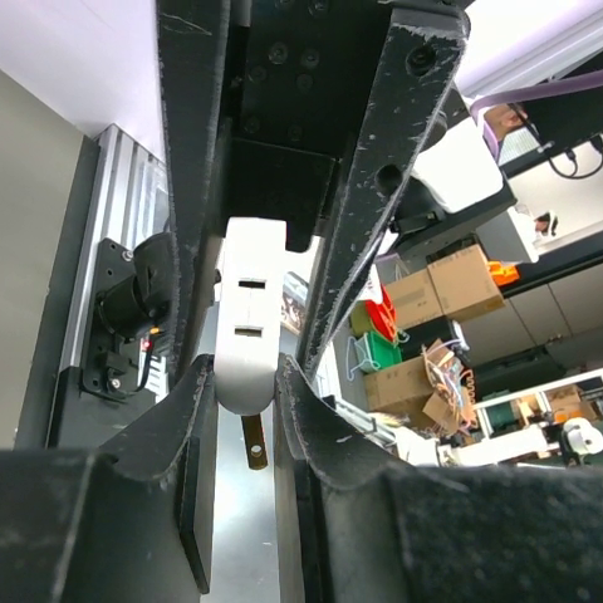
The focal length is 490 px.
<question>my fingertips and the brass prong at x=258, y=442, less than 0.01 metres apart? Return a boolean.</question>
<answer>false</answer>
